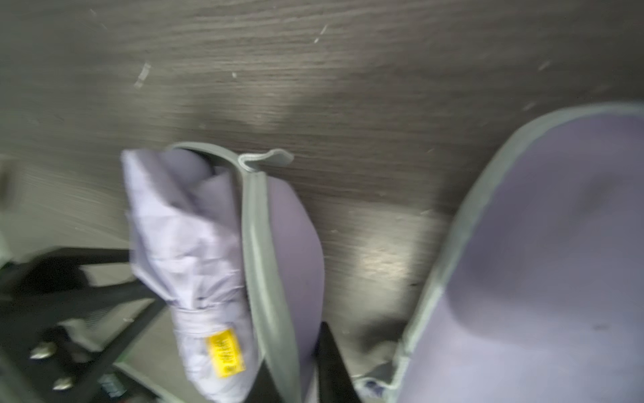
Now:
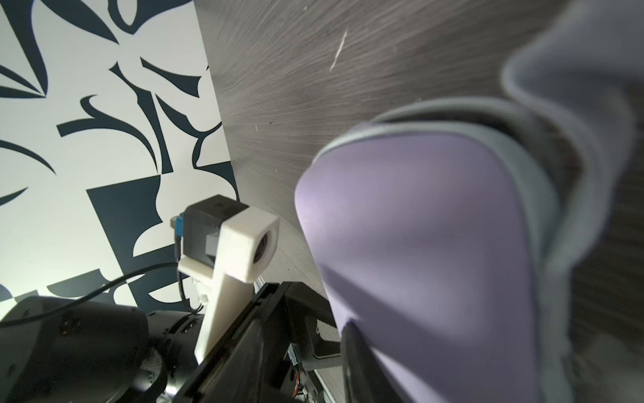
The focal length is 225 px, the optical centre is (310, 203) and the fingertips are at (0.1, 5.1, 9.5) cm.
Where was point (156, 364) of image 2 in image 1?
out of view
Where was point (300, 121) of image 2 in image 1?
[108, 123]
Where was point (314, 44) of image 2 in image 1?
[117, 60]
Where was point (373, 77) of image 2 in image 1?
[173, 103]
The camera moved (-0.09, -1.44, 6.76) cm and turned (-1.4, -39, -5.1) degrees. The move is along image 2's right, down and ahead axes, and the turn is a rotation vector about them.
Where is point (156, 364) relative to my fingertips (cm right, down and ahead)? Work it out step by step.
Match in image 1: out of view, so can't triangulate
Depth: about 16.3 cm
Right of the camera: about -11.1 cm
Down from the camera: about 10.9 cm
From the fingertips = (right, down, depth) - fingertips = (-11.1, 10.9, 16.3) - (0.1, 5.1, 9.5) = (-11.2, 5.8, 6.8) cm
Between the fingers? no
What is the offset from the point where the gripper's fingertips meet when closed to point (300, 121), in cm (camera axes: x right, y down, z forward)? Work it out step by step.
Match in image 1: (108, 123)
Lens distortion: small
Corrected for the turn = (108, 123) rotated by (1.4, 39, 5.1) degrees = (303, 130)
Disparity in y = 130 - 121 = 9 px, too small to triangulate
Depth: about 18.6 cm
Right of the camera: about -0.8 cm
Down from the camera: about -6.3 cm
From the fingertips = (right, down, depth) - fingertips = (-0.8, -6.3, 18.6) - (0.1, 5.1, 9.5) = (-0.9, -11.4, 9.1) cm
Between the fingers? no
